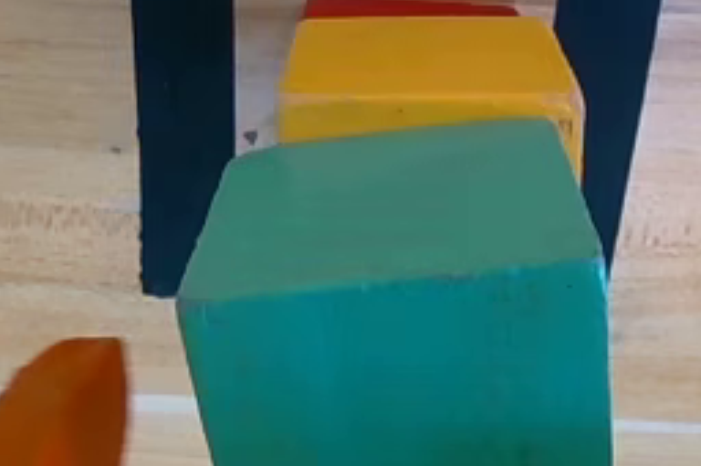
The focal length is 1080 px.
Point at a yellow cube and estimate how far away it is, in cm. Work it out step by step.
Position in the image: (425, 83)
Edges: (288, 62), (579, 94)
Size in the image = sqrt((579 - 288)^2 + (94 - 62)^2) = 293 px
Actual size: about 4.0 cm
Distance = focal length * actual size / size in the image = 1080 * 4.0 / 293 = 14.7 cm
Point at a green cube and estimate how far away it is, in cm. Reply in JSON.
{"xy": [401, 363], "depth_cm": 10.1}
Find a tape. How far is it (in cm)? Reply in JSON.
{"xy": [187, 53], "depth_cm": 21.3}
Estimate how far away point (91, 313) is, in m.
0.243
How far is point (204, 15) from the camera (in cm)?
20.9
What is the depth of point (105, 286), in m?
0.239
